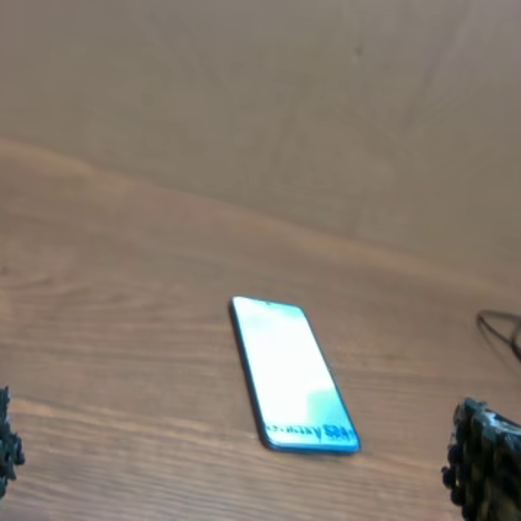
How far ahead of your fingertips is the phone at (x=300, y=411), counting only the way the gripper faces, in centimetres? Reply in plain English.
Moving straight along its axis, the tool tip reaches the level of the phone at (x=300, y=411) after 18.9 centimetres.
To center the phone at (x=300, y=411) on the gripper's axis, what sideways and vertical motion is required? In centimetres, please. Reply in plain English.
In the gripper's own frame, pointing the fingers straight at the phone at (x=300, y=411) calls for a shift of 4.8 centimetres right and 17.8 centimetres down.
